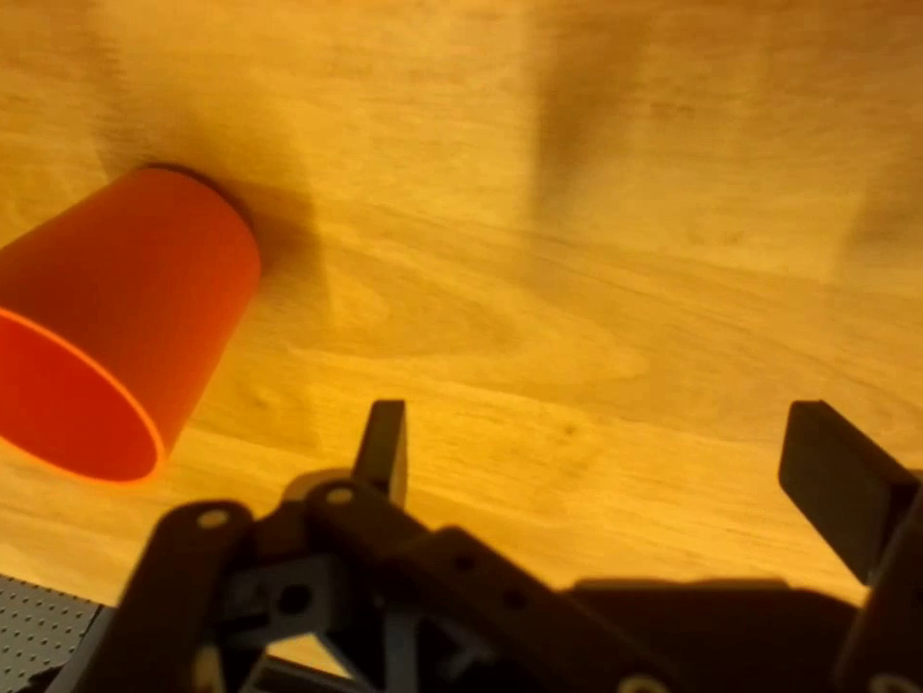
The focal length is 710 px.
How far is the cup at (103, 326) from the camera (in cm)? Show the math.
Real span ≈ 7.6 cm
Edge pixels: (41, 225), (175, 442)
Span in the image = √((175 − 41)² + (442 − 225)²) = 255 px
Distance from the camera = focal length × real span ÷ span in the image = 710 × 7.6 ÷ 255 = 21.2 cm
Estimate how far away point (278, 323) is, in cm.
28.6
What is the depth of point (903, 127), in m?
0.175
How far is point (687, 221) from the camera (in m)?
0.208
